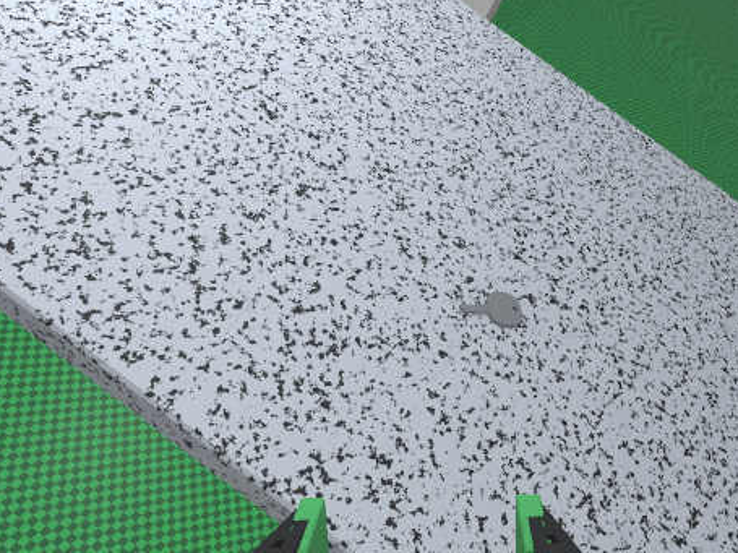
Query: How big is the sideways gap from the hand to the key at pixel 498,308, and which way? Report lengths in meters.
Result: Should be 0.039 meters to the right.
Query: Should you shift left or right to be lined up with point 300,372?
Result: Point 300,372? left.
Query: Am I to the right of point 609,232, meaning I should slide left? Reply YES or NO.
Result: NO
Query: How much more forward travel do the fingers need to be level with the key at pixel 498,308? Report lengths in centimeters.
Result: Close to 24.5 centimeters.
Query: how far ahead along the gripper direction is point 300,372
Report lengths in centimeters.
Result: Something like 16.2 centimeters.
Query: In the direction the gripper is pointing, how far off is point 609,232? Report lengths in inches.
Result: Estimated 14.1 inches.
